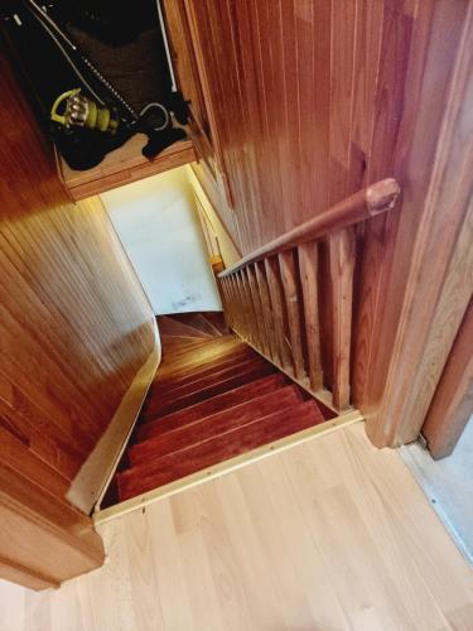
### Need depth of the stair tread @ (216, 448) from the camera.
Close to 63.4 in.

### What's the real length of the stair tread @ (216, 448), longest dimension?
It comes to about 26.7 in.

